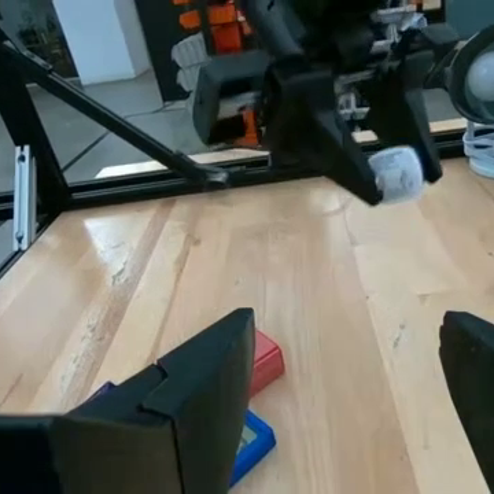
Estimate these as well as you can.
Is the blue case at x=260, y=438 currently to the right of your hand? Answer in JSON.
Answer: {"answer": false}
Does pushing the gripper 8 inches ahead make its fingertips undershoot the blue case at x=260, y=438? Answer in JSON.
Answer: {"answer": false}
